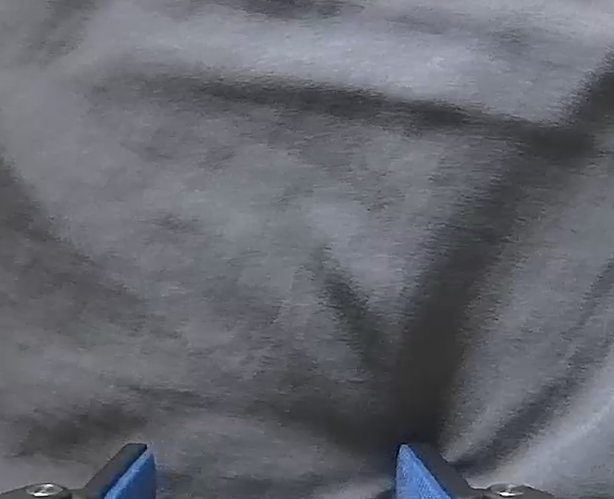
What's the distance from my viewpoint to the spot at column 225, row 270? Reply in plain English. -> By my estimate, the spot at column 225, row 270 is 0.161m from the camera.
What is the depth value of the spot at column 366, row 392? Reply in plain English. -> The spot at column 366, row 392 has a depth from the camera of 0.150m.
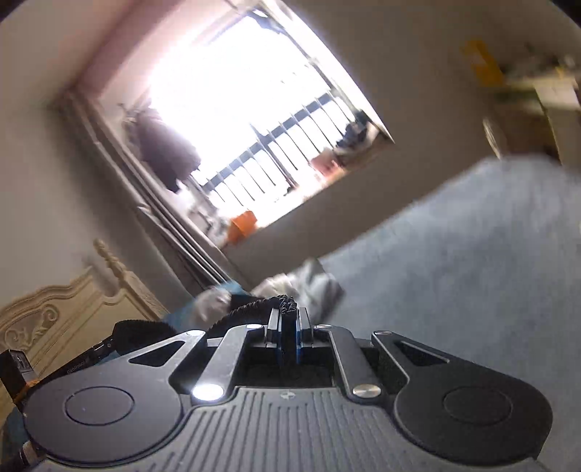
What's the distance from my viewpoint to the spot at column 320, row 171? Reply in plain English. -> By my estimate, the spot at column 320, row 171 is 1.849m from the camera.
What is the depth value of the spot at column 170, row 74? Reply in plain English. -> The spot at column 170, row 74 has a depth from the camera of 1.713m.
